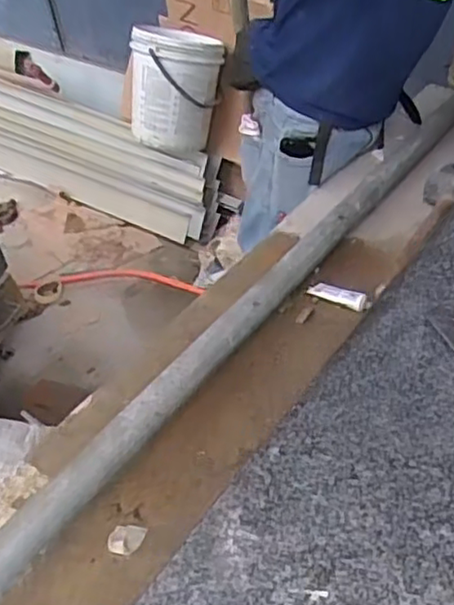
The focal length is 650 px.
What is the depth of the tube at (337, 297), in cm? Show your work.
Endpoints: (307, 288), (369, 304)
Actual size: about 10.1 cm
Size in pixels = sqrt((369 - 307)^2 + (304 - 288)^2) = 64 px
Distance from the camera = focal length * actual size / size in pixels = 650 * 10.1 / 64 = 102.6 cm
